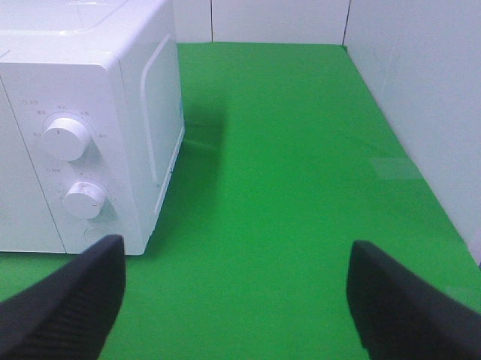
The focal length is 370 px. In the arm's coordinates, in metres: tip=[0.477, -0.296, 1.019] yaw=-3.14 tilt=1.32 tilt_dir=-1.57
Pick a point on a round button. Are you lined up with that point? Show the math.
Round button: at (84, 200)
Where the gripper would land if lowered vertically: below the image
Offset right in the image ~ -0.144 m
Offset up in the image ~ 0.204 m
Image right, in the arm's axes = (cos(yaw), sin(yaw)) = (cos(-3.14), sin(-3.14)) = (-1.000, -0.002)
Image up, in the arm's axes = (-sin(yaw), cos(yaw)) = (0.002, -1.000)
Move = offset right * image right + offset up * image up = -0.144 * (-1.000, -0.002) + 0.204 * (0.002, -1.000) = (0.144, -0.204) m
Target = tip + move = (0.477, -0.296) + (0.144, -0.204) = (0.621, -0.500) m
Length of the move = sqrt(0.144**2 + (-0.204)**2) = 0.250 m
Lined up (within 0.02 m)? 0.250 >= 0.02, so no
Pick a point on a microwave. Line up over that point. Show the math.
Microwave: at (92, 116)
Where the gripper would land if lowered vertically: below the image
Offset right in the image ~ -0.125 m
Offset up in the image ~ 0.218 m
Image right, in the arm's axes = (cos(yaw), sin(yaw)) = (cos(-3.14), sin(-3.14)) = (-1.000, -0.002)
Image up, in the arm's axes = (-sin(yaw), cos(yaw)) = (0.002, -1.000)
Move = offset right * image right + offset up * image up = -0.125 * (-1.000, -0.002) + 0.218 * (0.002, -1.000) = (0.125, -0.218) m
Target = tip + move = (0.477, -0.296) + (0.125, -0.218) = (0.602, -0.514) m
Length of the move = sqrt(0.125**2 + (-0.218)**2) = 0.251 m
Lined up before moving (within 0.02 m)? 0.251 >= 0.02, so no
